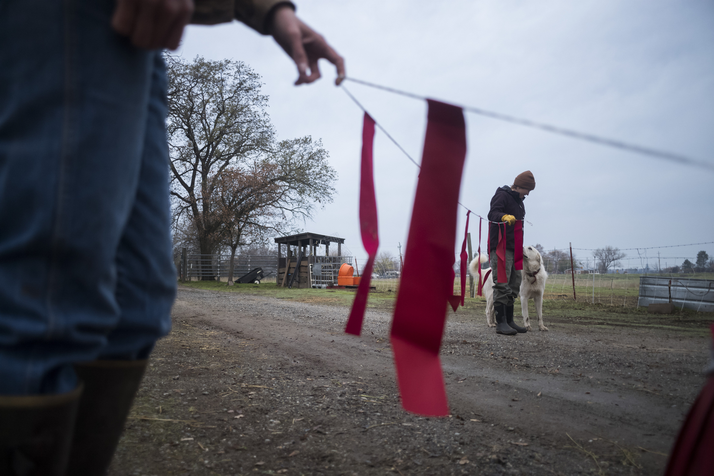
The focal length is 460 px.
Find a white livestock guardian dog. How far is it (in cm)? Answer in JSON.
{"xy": [525, 291], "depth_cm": 462.9}
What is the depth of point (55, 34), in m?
0.91
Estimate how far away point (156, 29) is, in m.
0.96
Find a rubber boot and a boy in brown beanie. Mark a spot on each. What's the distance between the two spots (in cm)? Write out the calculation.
Rubber boot: pixel (102, 411), depth ≈ 102.4 cm
Boy in brown beanie: pixel (507, 214), depth ≈ 424.2 cm
Difference in the image plane ≈ 204.2 cm
Depth difference = 424.2 - 102.4 = 321.8 cm
Distance = √(difference in the image plane² + depth difference²) = √(204.2² + 321.8²) = 381.1 cm
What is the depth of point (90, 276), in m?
0.92
